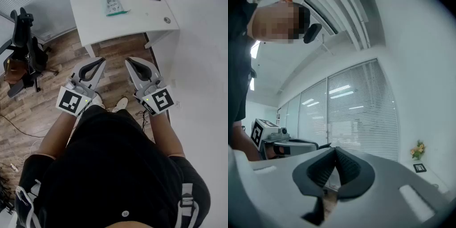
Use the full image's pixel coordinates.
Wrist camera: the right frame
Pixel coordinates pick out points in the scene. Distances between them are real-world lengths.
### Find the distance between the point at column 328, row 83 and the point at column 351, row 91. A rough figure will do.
About 637 mm

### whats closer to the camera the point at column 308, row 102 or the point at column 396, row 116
The point at column 396, row 116

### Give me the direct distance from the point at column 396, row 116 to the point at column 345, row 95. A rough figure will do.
About 854 mm

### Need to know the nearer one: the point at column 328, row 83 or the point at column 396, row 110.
The point at column 396, row 110

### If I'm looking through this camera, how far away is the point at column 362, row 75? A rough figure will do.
About 1101 mm

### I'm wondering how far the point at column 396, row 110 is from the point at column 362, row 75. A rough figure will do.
About 782 mm

